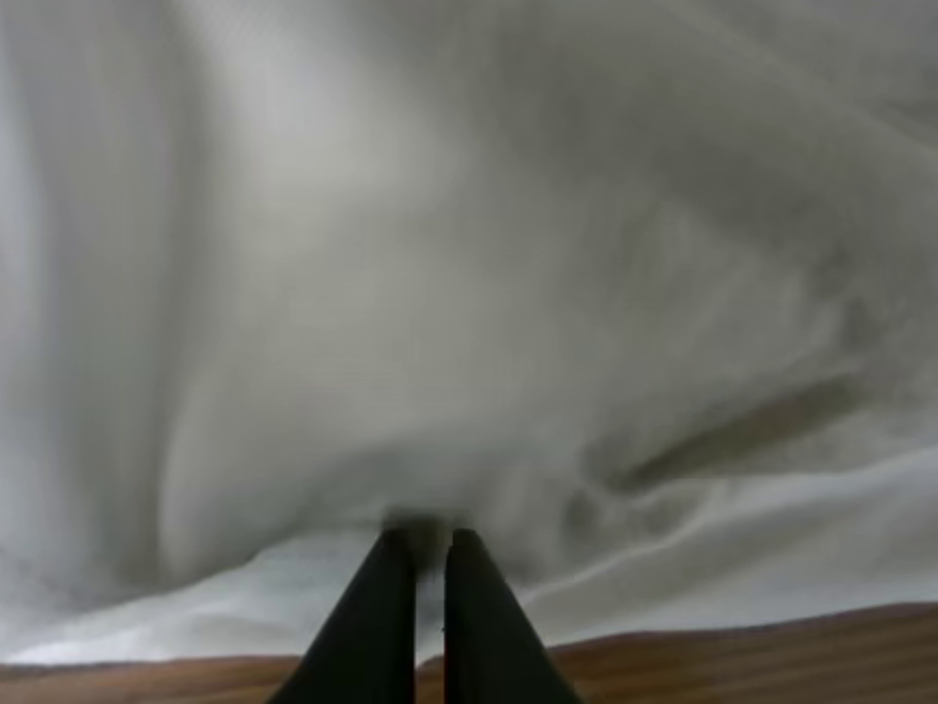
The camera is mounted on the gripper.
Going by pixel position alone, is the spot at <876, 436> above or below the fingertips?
above
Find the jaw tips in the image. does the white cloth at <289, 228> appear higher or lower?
higher
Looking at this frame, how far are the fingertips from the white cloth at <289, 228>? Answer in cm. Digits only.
4.9
